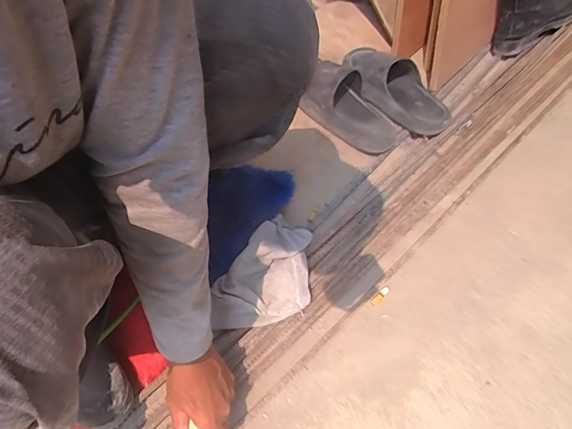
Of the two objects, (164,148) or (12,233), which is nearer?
(12,233)

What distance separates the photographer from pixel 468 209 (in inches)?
28.87

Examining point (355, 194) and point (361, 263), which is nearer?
point (361, 263)

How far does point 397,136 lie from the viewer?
806 millimetres

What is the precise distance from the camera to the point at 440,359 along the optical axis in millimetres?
569

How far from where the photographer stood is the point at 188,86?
0.275 m

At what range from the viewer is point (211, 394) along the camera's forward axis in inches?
16.29

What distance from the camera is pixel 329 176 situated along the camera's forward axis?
0.766 m

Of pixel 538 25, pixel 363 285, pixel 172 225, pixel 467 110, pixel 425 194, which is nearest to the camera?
pixel 172 225

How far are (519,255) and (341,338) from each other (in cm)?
33.6

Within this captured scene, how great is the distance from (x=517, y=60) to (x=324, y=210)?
61.4cm

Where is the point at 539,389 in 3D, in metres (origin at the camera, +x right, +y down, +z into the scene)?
(0.345, 0.246, 0.561)

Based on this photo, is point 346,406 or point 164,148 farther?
point 346,406

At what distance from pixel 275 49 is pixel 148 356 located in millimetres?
428

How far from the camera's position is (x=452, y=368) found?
0.564 m

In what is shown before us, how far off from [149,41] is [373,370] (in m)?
0.506

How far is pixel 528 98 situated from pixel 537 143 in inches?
4.68

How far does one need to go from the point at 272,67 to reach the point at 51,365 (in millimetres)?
257

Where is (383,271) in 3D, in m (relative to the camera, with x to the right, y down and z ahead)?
(0.156, 0.098, 0.654)

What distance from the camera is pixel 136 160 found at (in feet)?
0.913

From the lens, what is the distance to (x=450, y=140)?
0.814 metres

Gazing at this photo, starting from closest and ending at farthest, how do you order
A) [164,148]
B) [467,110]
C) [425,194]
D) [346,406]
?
[164,148] → [346,406] → [425,194] → [467,110]

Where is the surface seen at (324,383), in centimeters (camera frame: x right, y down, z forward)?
(5.3, 24.6, 53.7)
